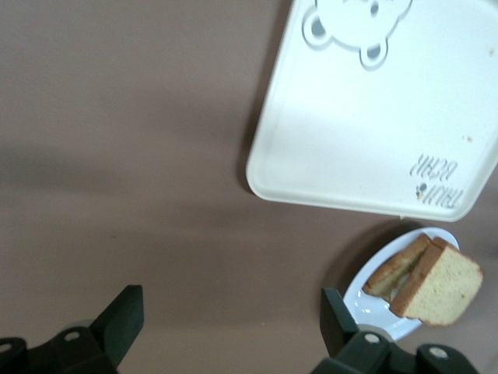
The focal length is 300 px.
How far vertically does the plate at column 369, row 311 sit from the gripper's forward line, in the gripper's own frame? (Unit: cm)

Down: 15.0 cm

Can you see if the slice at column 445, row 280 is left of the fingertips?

No

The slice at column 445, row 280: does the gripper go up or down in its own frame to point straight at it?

Down

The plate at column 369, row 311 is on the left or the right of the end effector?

Right

